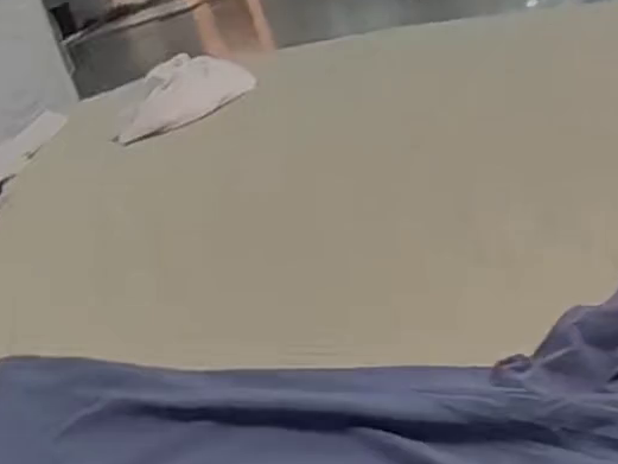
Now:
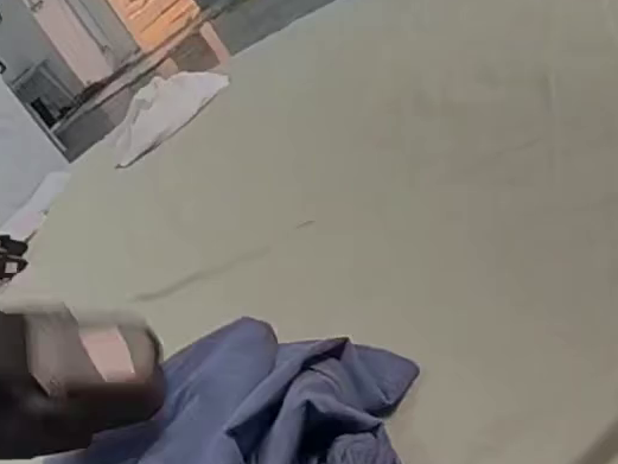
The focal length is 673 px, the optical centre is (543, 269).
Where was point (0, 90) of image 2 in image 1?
out of view
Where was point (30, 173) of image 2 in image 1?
[31, 86]
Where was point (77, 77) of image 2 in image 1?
out of view
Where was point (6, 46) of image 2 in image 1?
out of view
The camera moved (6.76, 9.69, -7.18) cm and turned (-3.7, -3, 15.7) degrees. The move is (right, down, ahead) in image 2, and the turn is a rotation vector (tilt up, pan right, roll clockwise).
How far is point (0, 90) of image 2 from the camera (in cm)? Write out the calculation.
In image 1: out of view, so can't triangulate
Depth ≈ 222.1 cm
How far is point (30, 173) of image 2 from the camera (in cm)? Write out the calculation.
In image 1: (31, 86)
Lens distortion: too large to triangulate
Depth ≈ 234.1 cm
